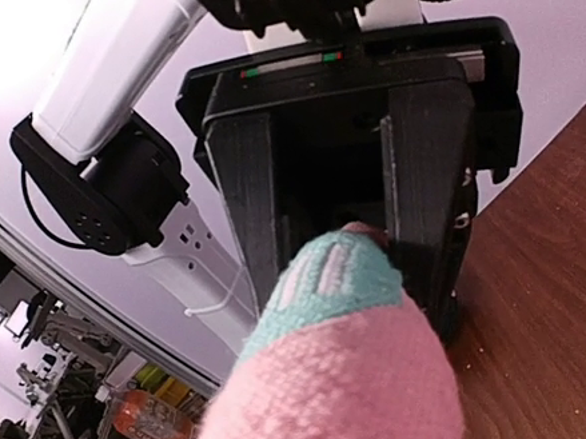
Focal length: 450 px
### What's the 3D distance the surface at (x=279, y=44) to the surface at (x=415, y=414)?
It's about 4.3 inches.

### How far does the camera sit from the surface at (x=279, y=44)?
Depth: 5.1 inches.

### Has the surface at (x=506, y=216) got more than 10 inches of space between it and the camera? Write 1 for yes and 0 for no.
1

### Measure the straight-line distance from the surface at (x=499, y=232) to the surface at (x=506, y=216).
Best guess: 1.0 inches.

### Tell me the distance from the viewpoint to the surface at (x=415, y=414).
Maybe 2.4 inches.

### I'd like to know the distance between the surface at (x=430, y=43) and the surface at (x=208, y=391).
The distance is about 29.2 inches.

